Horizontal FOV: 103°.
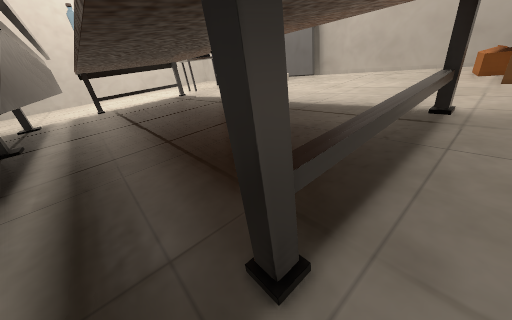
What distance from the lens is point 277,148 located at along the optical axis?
34.6 cm

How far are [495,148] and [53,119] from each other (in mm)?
6130

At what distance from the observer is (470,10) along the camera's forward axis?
1133mm

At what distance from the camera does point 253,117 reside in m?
0.295

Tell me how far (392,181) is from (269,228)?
0.657 meters

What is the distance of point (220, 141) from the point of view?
150.4 cm

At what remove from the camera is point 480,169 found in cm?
79.0

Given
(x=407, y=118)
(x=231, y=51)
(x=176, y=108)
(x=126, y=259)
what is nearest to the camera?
(x=231, y=51)

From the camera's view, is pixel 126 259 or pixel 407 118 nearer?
pixel 126 259

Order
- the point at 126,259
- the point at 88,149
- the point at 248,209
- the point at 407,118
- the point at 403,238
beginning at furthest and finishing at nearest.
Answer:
1. the point at 88,149
2. the point at 407,118
3. the point at 126,259
4. the point at 403,238
5. the point at 248,209

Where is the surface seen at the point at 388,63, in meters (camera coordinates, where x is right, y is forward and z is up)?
(2.383, 3.647, 1.736)

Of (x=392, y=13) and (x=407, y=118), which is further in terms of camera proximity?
(x=392, y=13)

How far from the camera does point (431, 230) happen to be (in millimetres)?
575

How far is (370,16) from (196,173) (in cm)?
430.3

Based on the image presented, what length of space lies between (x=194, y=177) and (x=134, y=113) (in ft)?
9.680

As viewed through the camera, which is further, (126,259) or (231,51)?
(126,259)

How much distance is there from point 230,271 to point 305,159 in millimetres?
362

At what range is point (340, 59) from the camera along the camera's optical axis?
4.244m

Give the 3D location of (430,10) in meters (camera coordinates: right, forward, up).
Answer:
(2.593, 3.014, 2.222)

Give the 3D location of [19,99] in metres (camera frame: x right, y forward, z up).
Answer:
(-0.948, 0.813, 0.243)

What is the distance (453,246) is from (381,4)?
1569 millimetres

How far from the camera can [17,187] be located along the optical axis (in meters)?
1.256

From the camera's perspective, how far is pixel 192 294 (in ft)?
1.657
